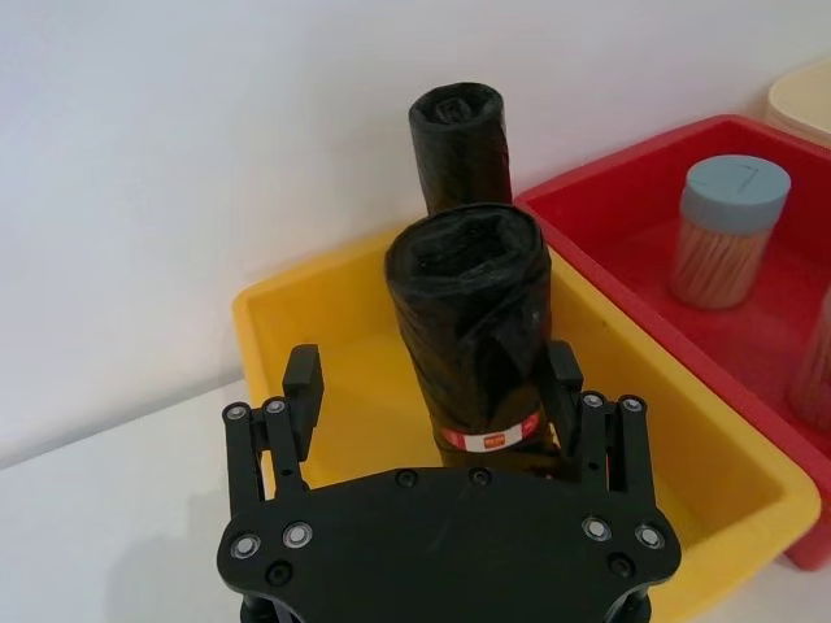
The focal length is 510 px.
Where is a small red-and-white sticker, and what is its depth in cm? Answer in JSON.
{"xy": [488, 441], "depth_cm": 18.1}
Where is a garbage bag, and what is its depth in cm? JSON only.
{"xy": [457, 120], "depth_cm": 22.4}
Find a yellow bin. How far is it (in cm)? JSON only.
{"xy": [734, 496], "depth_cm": 20.0}
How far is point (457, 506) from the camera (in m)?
0.108
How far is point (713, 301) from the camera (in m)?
0.322
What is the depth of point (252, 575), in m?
0.096
